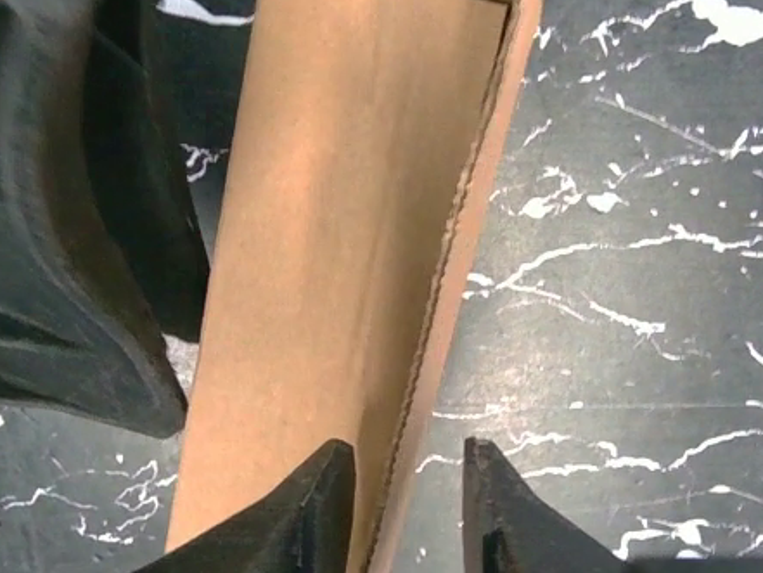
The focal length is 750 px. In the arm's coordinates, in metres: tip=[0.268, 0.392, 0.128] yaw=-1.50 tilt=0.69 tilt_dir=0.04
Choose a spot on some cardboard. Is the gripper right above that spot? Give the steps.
Cardboard: pixel (388, 54)
Going straight down, the gripper lands at: (403, 439)
Error right in the picture ≈ -0.002 m
Error up in the picture ≈ 0.078 m
Picture right, in the arm's axes = (cos(yaw), sin(yaw)) = (cos(-1.50), sin(-1.50)) = (0.071, -0.997)
Picture up, in the arm's axes = (-sin(yaw), cos(yaw)) = (0.997, 0.071)
Move = error right × picture right + error up × picture up = -0.002 × (0.071, -0.997) + 0.078 × (0.997, 0.071) = (0.078, 0.008) m
New position = tip + move = (0.268, 0.392) + (0.078, 0.008) = (0.346, 0.400) m
Length of the move = √(0.078² + 0.008²) = 0.078 m
Lined up (within 0.02 m)? 0.078 ≥ 0.02, so no
